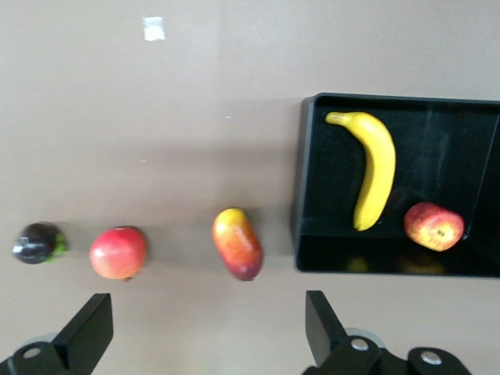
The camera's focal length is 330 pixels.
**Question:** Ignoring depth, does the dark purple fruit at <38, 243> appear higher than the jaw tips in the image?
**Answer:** yes

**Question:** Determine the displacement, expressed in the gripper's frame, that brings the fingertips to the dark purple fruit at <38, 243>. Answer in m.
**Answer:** left by 0.283 metres; down by 0.069 metres; forward by 0.324 metres

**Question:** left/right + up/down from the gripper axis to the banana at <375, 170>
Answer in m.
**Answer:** right by 0.223 metres; up by 0.040 metres

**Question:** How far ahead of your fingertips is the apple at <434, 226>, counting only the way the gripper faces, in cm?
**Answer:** approx. 30.8 centimetres

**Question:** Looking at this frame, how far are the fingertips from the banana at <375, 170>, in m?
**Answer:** approx. 0.398 metres

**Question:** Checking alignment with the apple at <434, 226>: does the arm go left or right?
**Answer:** right

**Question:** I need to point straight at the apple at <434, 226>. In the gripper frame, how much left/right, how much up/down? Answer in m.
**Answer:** right by 0.305 metres; down by 0.040 metres

